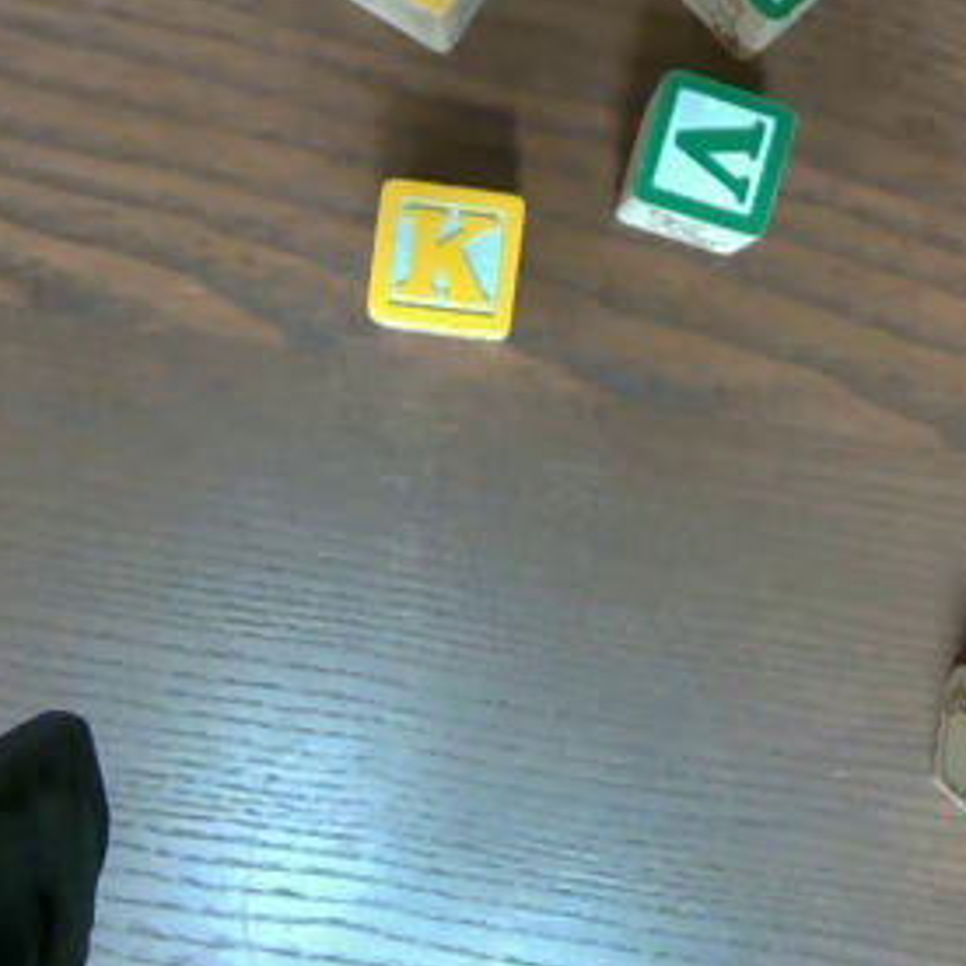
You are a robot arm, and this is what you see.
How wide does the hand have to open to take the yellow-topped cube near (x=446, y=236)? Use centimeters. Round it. Roughly 3 cm.
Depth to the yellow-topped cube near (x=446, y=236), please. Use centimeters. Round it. Roughly 24 cm.
